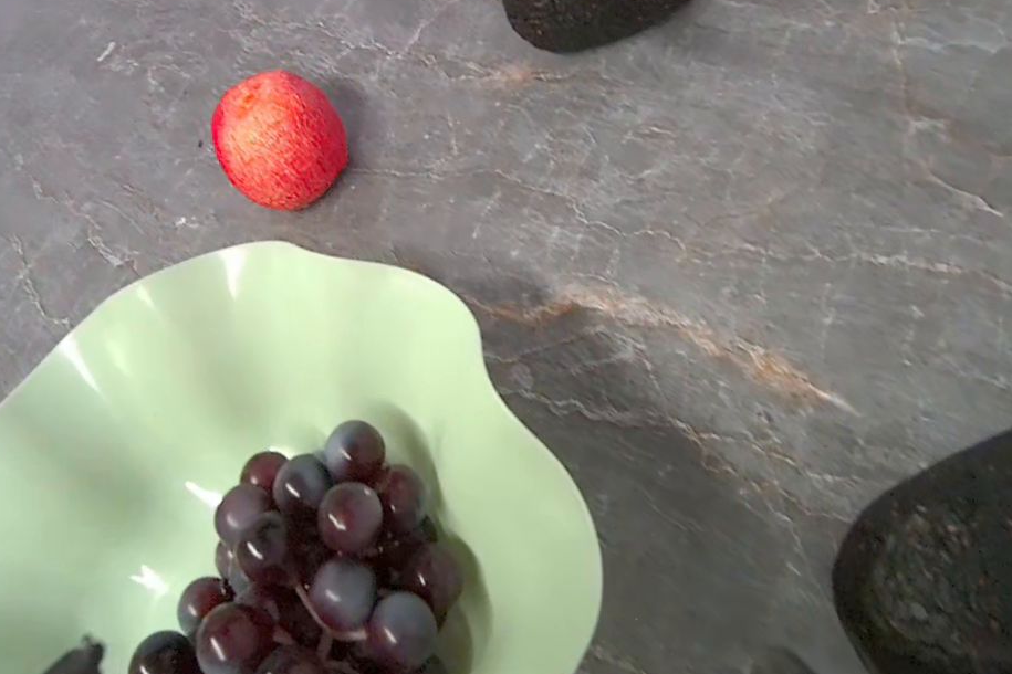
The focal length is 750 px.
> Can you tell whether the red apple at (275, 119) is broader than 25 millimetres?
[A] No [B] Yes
B
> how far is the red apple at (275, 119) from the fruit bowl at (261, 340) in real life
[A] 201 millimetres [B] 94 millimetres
B
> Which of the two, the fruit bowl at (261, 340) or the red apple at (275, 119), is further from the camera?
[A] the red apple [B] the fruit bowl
A
